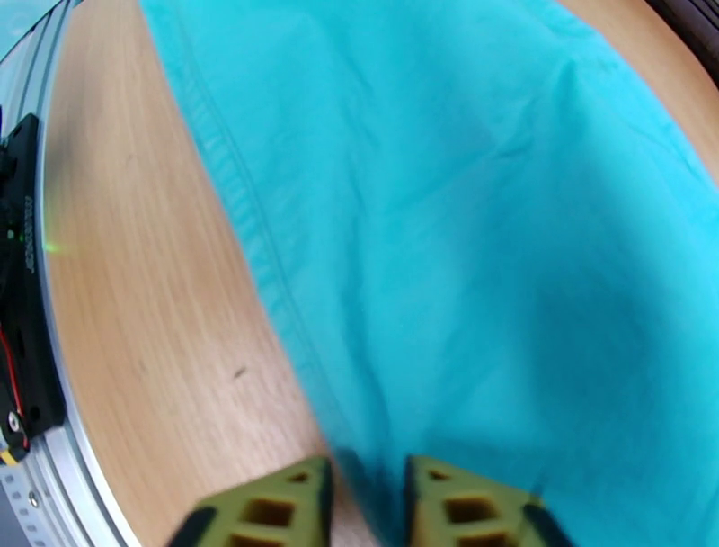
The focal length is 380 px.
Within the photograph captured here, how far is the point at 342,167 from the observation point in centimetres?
12.5

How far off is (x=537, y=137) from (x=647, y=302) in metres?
0.075

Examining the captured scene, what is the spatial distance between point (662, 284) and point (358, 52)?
0.499 ft

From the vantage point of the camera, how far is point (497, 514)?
0.062 m

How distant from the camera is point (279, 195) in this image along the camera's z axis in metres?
0.125

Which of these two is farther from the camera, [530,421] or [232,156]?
[232,156]

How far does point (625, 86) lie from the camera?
0.128 meters

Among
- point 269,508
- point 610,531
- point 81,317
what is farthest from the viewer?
point 81,317

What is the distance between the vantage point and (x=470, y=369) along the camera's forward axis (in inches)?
4.39

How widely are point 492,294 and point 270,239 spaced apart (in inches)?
2.92

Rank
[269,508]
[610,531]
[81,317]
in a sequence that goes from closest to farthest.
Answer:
[269,508]
[610,531]
[81,317]

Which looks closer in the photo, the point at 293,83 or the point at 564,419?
the point at 564,419

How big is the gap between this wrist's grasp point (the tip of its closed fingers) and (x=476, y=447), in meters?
0.035

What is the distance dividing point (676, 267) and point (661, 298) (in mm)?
16

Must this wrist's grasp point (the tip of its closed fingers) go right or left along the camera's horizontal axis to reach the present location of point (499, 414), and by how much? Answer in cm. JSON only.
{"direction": "right", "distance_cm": 3.8}

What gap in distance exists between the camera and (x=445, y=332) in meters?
0.113

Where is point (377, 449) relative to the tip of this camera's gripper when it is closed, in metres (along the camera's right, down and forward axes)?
(-0.001, 0.002, 0.018)

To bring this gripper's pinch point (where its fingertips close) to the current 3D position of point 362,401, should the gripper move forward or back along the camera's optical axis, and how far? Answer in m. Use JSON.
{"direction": "forward", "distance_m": 0.022}

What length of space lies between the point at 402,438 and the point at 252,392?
51 mm

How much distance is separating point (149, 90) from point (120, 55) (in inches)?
2.20

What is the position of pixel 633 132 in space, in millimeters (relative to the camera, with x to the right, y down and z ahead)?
(113, -64, 122)

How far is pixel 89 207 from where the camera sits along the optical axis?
0.132 m

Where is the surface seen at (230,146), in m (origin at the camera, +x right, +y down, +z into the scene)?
(-0.054, -0.052, 0.130)

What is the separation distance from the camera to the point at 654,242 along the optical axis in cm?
11.4

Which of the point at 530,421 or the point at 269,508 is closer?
the point at 269,508

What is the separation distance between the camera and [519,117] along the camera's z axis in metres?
0.126

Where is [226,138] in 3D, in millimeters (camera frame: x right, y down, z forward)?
(-56, -55, 131)
